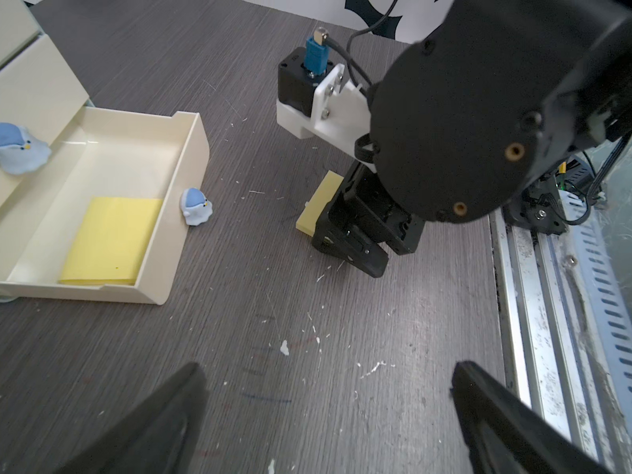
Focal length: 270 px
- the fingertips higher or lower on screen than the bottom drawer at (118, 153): lower
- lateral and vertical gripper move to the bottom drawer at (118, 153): left: 0.227 metres; up: 0.025 metres
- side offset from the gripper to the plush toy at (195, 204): left: 0.116 metres
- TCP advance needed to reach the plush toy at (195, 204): 0.162 metres
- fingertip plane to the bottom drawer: 0.236 metres
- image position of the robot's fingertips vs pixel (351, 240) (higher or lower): lower
